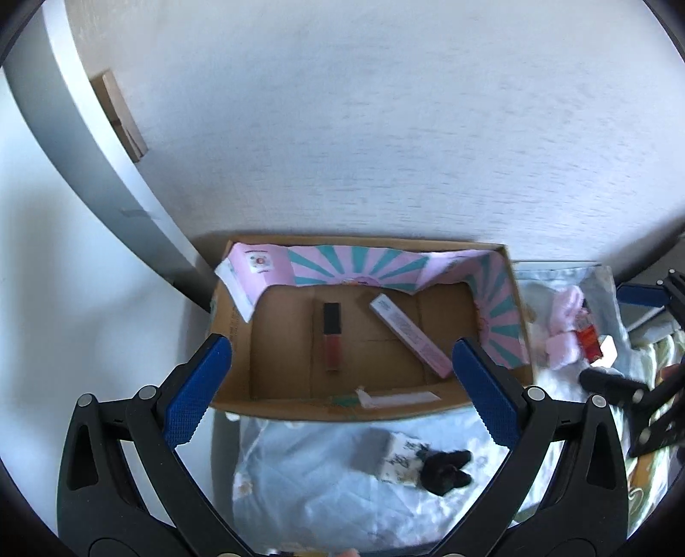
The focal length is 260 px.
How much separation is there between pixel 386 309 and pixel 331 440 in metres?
0.18

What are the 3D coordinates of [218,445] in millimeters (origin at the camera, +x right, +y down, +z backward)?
(-162, 218, -266)

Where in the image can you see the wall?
(385, 127)

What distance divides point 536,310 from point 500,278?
0.15 meters

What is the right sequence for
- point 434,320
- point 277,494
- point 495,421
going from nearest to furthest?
point 495,421, point 277,494, point 434,320

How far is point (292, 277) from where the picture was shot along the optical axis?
349mm

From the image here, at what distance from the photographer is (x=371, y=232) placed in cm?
29.6

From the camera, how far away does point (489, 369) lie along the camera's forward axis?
77 mm

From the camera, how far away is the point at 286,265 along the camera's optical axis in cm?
32.7

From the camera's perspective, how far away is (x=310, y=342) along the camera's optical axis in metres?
0.33

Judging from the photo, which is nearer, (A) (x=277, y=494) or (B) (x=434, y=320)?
(A) (x=277, y=494)

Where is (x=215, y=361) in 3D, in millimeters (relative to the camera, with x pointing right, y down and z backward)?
(-49, 32, -90)

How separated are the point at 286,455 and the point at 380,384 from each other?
0.489 feet

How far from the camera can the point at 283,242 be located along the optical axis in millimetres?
296

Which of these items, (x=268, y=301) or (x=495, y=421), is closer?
(x=495, y=421)

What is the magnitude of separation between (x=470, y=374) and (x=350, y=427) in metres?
0.25

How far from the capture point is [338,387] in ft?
1.00

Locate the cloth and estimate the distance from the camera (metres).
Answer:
[321,471], 0.255 metres

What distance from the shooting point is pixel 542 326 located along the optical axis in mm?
334
